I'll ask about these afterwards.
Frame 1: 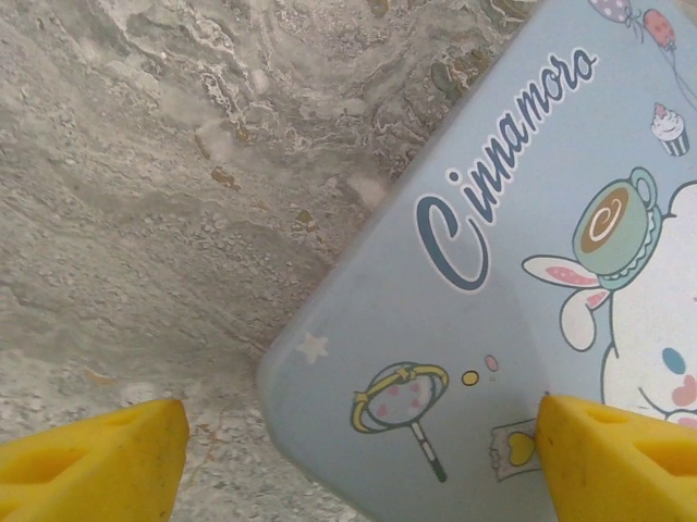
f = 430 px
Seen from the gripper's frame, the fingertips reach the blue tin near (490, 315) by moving 0.030 m to the right, 0.019 m up and 0.014 m forward.
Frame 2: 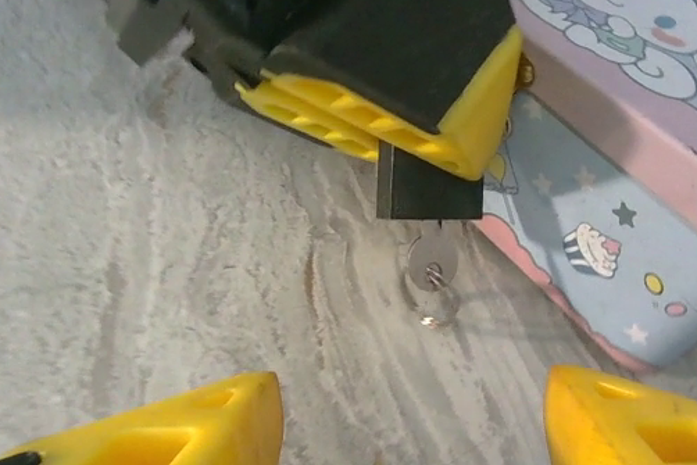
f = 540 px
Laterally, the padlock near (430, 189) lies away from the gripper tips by 0.005 m to the right.
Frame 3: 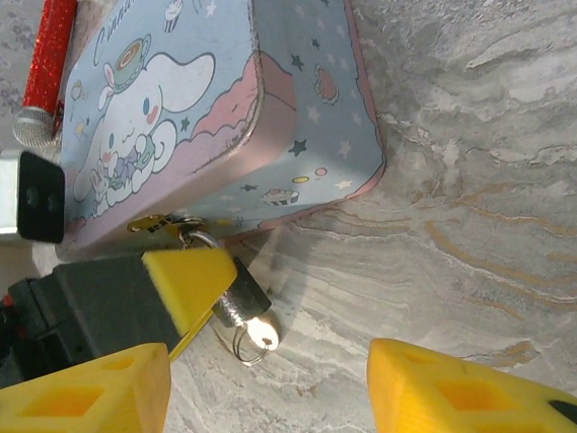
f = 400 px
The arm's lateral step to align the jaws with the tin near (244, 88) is 0.007 m to the left.
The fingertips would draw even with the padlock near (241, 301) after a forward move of 0.077 m.
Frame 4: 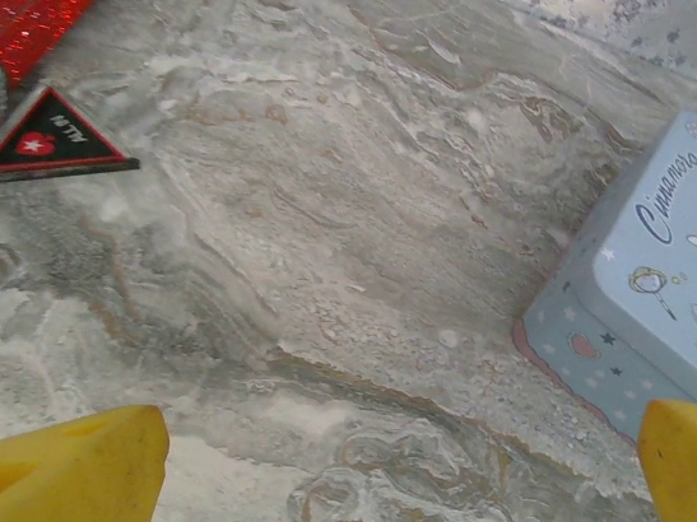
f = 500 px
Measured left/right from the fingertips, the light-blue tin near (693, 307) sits 0.130 m to the right.
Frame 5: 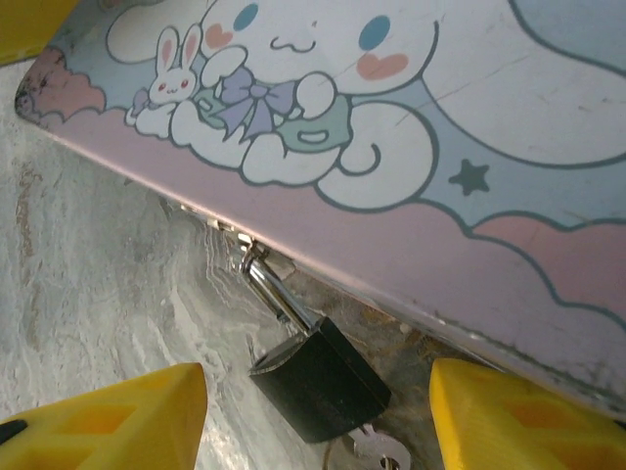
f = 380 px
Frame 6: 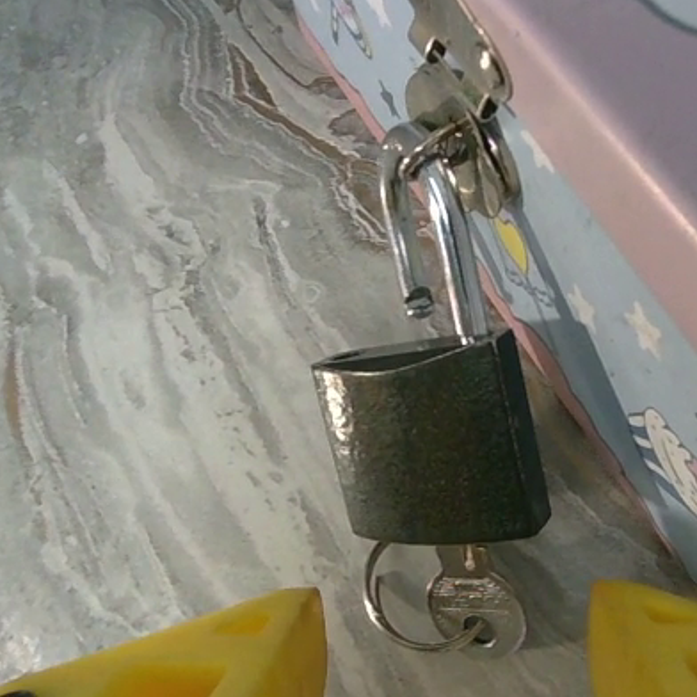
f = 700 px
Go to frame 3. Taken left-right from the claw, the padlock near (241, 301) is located 0.011 m to the left.
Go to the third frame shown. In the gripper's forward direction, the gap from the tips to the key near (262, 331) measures 0.078 m.
